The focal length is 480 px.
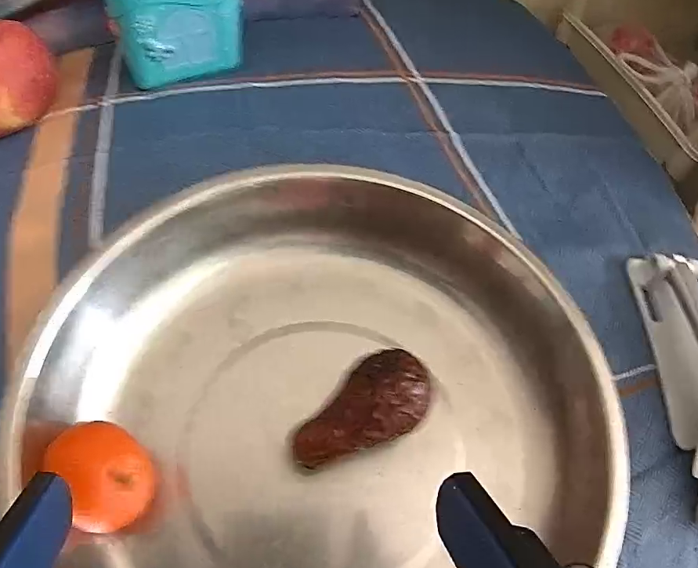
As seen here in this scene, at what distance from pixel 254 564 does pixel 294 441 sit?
4.7cm

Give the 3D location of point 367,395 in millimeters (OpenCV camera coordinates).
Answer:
(7, 37, 158)

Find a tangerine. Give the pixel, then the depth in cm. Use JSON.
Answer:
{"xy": [105, 475], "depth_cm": 12.5}

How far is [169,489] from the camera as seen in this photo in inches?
6.07

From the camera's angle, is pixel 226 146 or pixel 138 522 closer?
pixel 138 522

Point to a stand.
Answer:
(679, 362)

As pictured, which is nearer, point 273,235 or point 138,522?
point 138,522

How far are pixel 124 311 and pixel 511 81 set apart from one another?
0.301 meters

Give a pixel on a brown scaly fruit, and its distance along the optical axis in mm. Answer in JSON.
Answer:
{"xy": [367, 410], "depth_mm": 156}

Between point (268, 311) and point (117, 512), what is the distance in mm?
100

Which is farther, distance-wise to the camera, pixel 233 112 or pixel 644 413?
pixel 233 112

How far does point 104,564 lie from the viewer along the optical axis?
0.425 feet

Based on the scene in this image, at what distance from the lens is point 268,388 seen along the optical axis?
0.593 feet

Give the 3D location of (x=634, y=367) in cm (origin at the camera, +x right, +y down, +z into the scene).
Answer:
(14.8, 3.6, 21.2)

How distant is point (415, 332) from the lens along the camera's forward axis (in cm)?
20.1

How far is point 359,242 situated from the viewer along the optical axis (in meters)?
0.209

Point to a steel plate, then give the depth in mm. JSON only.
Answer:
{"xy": [410, 245], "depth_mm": 208}

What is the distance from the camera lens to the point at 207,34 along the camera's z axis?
0.248 m

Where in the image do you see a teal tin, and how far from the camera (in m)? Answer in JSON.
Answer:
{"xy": [175, 17], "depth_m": 0.227}

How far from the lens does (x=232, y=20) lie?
0.250 m

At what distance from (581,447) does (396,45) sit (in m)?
0.281

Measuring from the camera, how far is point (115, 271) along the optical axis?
16.7 cm
